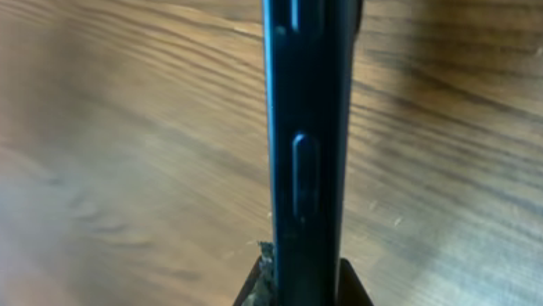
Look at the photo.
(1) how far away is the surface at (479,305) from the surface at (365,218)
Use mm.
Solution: 57 millimetres
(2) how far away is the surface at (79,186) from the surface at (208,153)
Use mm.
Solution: 171 millimetres
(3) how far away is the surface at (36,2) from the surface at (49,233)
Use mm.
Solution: 212 millimetres
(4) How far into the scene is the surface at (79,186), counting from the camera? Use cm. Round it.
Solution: 38 centimetres
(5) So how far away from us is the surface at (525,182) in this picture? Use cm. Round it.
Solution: 15 centimetres
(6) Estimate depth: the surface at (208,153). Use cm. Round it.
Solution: 26 centimetres
